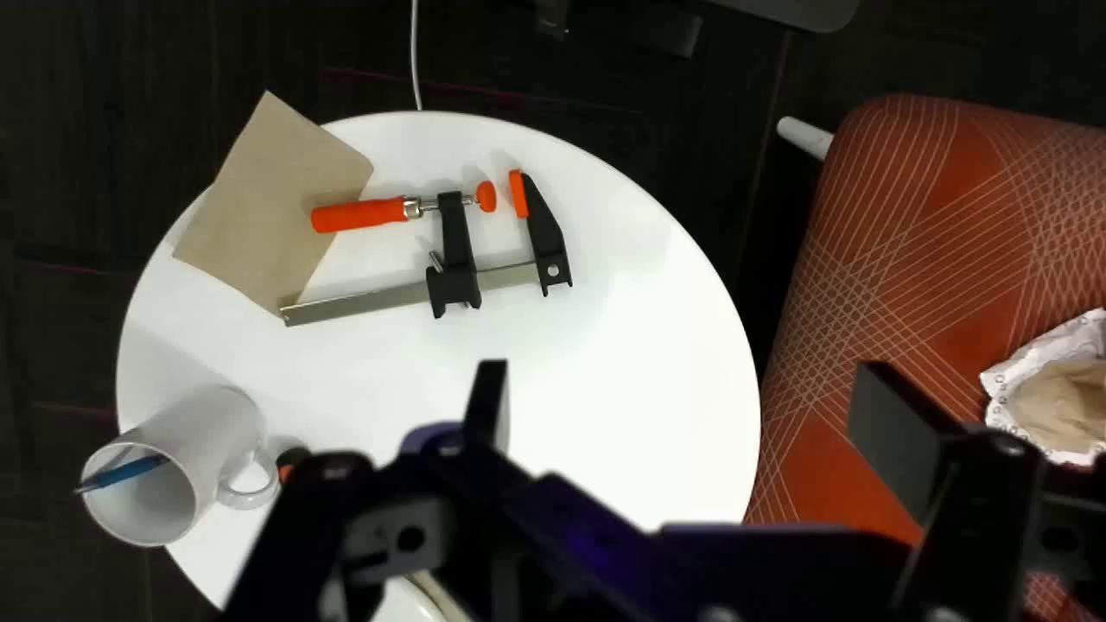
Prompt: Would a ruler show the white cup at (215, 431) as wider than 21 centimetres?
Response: no

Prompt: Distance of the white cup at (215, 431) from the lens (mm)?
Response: about 531 millimetres

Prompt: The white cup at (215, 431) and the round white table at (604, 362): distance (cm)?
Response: about 33.6 centimetres

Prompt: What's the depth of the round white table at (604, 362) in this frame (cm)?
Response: about 57.6 centimetres

